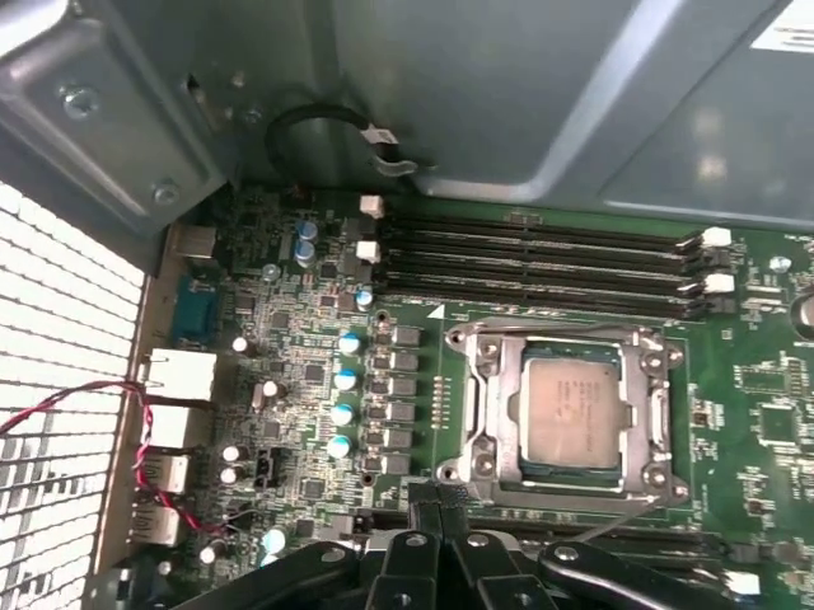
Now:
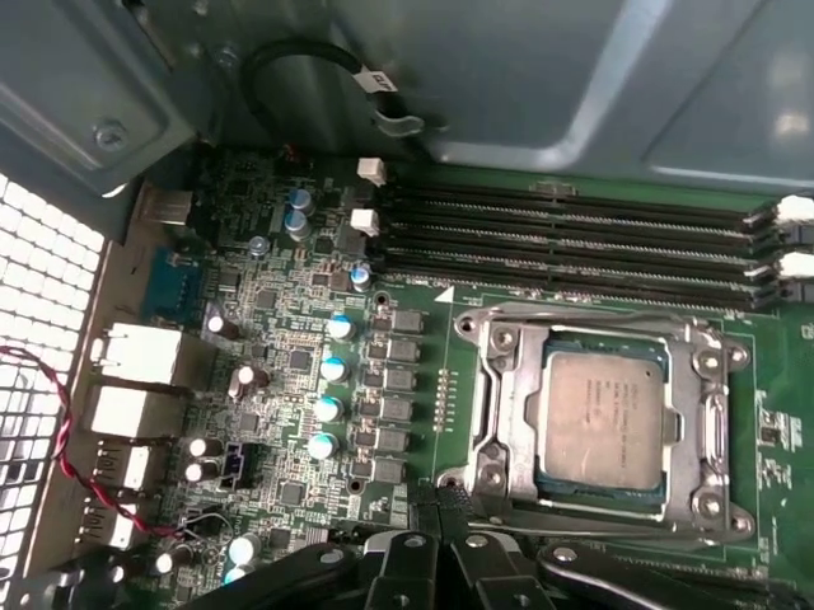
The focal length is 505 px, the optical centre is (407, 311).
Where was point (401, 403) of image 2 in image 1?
[404, 407]
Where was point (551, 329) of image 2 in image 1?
[527, 339]
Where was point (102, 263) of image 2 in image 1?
[143, 296]
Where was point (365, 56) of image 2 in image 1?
[371, 115]
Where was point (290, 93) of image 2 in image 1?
[303, 142]
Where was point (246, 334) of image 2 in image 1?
[263, 352]
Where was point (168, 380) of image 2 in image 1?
[208, 397]
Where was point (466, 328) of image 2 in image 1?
[455, 340]
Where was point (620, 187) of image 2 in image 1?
[578, 217]
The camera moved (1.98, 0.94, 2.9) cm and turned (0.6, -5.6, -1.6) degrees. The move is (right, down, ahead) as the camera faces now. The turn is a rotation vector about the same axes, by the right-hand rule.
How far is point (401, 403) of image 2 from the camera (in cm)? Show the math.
Match in image 1: (404, 407)
Lens distortion: small
With the camera's turn undone = (404, 407) rotated by (-0.6, 5.6, 1.6) degrees = (451, 413)
Parallax in x = 451 - 401 = 50 px
Pixels from centre = 451 - 407 = 44 px
Depth = (focal length × move right - pixels from centre × move ahead) / parallax = (505 × 1.98 - 44 × 2.9) / 50 = (999.9 - 127.6) / 50 = 872.3 / 50 = 17.4 cm
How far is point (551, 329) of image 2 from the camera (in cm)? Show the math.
Match in image 1: (527, 339)
Lens distortion: small
With the camera's turn undone = (527, 339) rotated by (-0.6, 5.6, 1.6) degrees = (580, 349)
Parallax in x = 580 - 551 = 29 px
Pixels from centre = 580 - 407 = 173 px
Depth = (focal length × move right - pixels from centre × move ahead) / parallax = (505 × 1.98 - 173 × 2.9) / 29 = (999.9 - 501.7) / 29 = 498.2 / 29 = 17.2 cm
